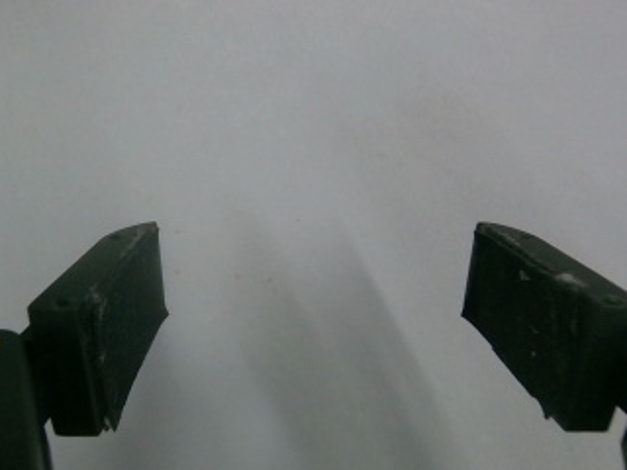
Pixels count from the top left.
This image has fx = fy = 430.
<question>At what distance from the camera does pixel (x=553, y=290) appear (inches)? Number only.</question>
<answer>3.0</answer>
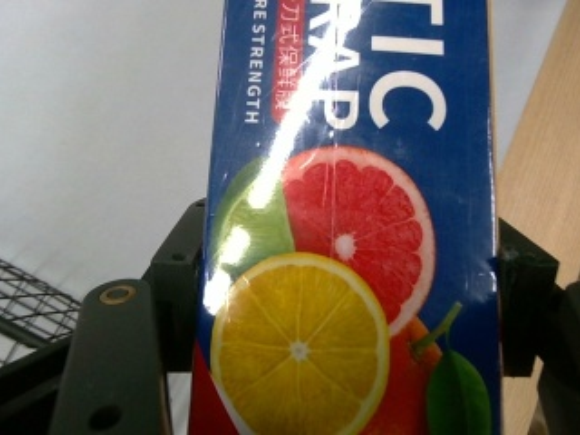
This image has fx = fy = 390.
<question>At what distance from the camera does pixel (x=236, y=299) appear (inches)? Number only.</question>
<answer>2.9</answer>
